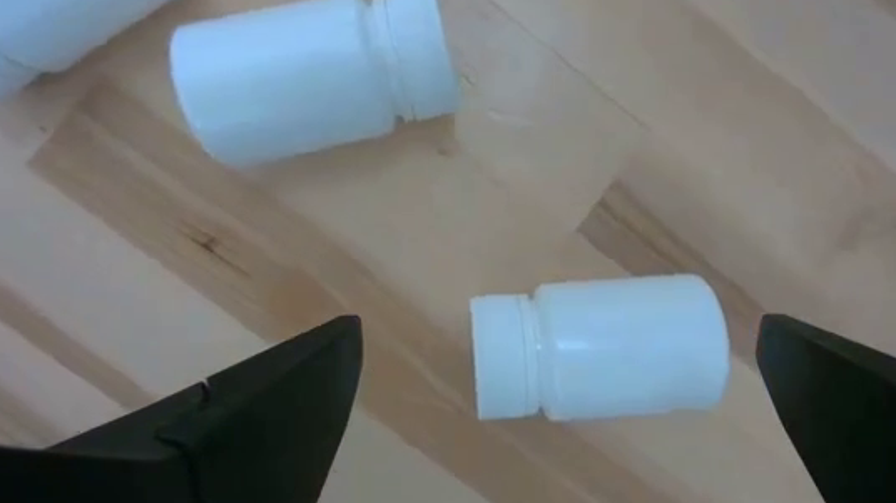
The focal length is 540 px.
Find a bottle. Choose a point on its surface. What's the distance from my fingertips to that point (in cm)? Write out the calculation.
Where the fingertips would meet: at (563, 334), depth: about 10.9 cm
Bottle: at (602, 348), depth: about 14.6 cm
Forward = object depth - fingertip depth = 14.6 - 10.9 = 3.7 cm
Right of the fingertips: about 1.4 cm
Down from the fingertips: about 1.0 cm
Straight-line distance = sqrt(forward^2 + right^2 + down^2) = sqrt(3.7^2 + 1.4^2 + 1.0^2) = 4.1 cm
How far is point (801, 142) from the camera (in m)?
0.190
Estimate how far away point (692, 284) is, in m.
0.156
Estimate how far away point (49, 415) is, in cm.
16.9
